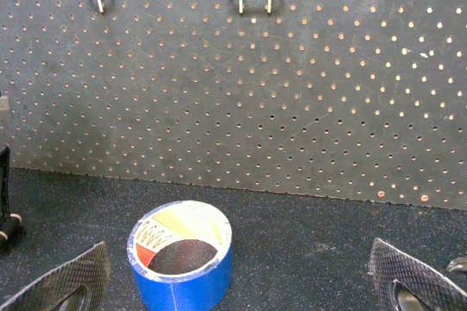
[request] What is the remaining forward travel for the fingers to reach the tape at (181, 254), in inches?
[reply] About 5.1 in.
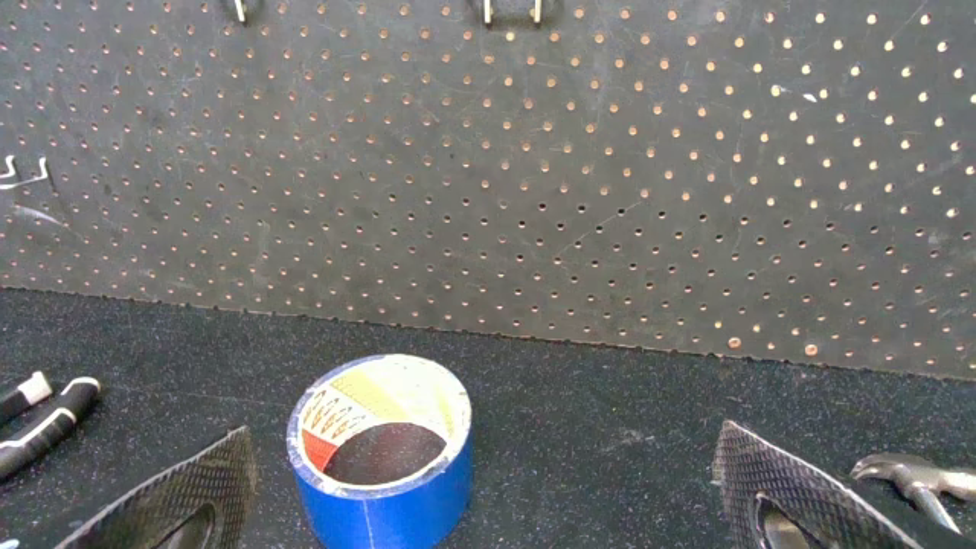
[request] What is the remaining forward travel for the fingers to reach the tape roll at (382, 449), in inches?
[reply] About 5.1 in.
